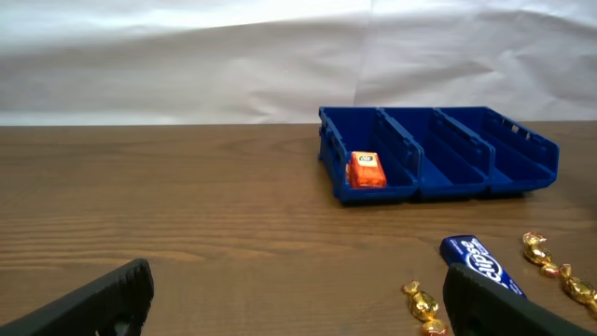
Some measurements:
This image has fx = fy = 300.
For a two-finger grasp, how wide is the orange candy? In cm, please. -> approx. 4.6 cm
Estimate depth: the tray. In cm, please. -> approx. 47.5 cm
The blue bar vs the orange candy, which is nearer the lens? -> the blue bar
